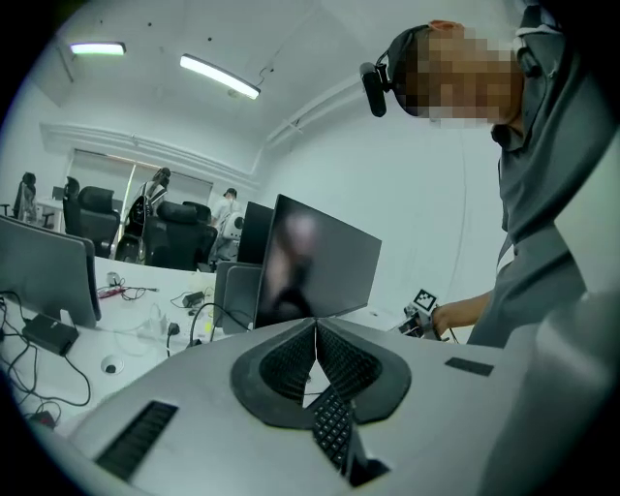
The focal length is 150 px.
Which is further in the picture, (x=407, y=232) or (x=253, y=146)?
(x=253, y=146)

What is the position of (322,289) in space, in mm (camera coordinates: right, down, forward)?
(31, 137, 464)

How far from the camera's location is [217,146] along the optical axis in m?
1.961

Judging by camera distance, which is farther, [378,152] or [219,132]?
[219,132]

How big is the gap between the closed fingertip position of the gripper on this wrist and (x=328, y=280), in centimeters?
37.6

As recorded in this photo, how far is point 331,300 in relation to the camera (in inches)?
20.14

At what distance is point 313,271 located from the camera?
424mm

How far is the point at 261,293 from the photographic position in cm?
32.5

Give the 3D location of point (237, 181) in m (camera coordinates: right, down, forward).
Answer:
(-1.494, -1.308, 2.600)

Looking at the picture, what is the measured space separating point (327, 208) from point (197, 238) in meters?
1.338

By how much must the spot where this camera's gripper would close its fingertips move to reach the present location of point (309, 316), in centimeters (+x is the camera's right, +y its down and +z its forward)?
(-1.8, 17.2, 33.9)

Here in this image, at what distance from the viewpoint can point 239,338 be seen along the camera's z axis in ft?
0.243

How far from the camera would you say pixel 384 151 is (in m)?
1.140

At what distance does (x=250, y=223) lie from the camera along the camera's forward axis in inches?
19.59

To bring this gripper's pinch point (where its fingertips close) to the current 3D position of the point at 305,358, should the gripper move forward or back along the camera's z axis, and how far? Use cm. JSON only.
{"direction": "back", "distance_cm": 2.0}

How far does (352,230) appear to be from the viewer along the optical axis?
516mm

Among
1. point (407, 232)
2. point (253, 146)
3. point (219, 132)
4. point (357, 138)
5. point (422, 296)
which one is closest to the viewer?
point (422, 296)

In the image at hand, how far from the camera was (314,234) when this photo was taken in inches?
15.76

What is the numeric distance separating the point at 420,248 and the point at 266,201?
8.486ft

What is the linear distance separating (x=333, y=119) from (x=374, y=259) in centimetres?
216.5

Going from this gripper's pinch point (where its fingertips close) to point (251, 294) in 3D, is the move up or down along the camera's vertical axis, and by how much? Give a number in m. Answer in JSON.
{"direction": "down", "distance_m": 0.091}

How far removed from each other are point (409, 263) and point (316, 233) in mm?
847

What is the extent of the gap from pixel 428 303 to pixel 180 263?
1.707 meters

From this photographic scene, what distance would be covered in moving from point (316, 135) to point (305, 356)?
8.492ft

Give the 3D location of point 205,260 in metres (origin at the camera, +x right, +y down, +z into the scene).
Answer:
(-1.114, 0.138, 1.330)

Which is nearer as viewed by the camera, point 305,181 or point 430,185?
point 430,185

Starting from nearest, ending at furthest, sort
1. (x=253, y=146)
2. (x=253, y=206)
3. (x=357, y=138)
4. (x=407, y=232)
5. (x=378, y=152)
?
(x=253, y=206), (x=407, y=232), (x=378, y=152), (x=357, y=138), (x=253, y=146)
